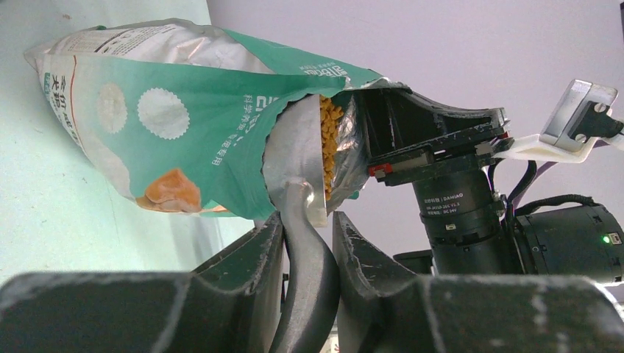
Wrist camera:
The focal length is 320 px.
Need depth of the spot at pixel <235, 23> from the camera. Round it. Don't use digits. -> eighty-seven centimetres
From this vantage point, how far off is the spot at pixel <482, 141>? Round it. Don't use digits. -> twenty-two centimetres
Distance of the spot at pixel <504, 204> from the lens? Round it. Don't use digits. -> twenty-four centimetres
